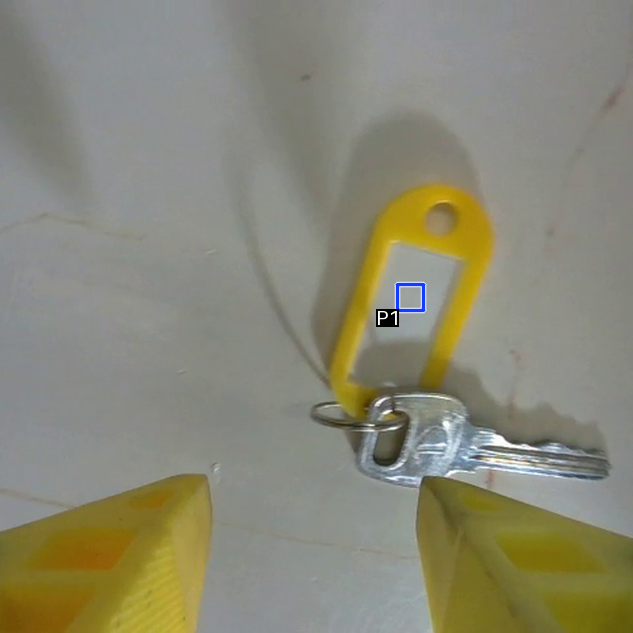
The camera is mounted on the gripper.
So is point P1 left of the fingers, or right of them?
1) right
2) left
1)
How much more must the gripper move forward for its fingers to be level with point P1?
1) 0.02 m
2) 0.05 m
1)
